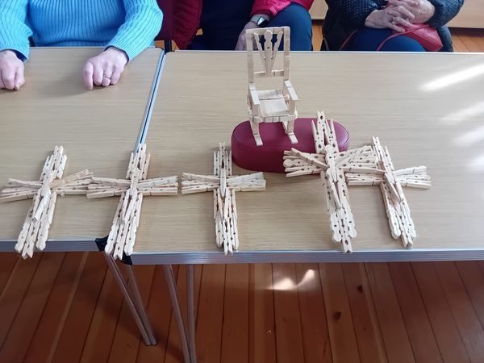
range to the small chair made of clothespins at (270, 98): 46 inches
farther from viewpoint point (23, 201) vs point (444, 103): point (444, 103)
d(the chair backrest at (268, 51), the cross made of clothespins at (332, 176)): 11 inches
the cross made of clothespins at (332, 176) z-depth: 43 inches
which farther point (419, 297) or the chair backrest at (268, 51): point (419, 297)
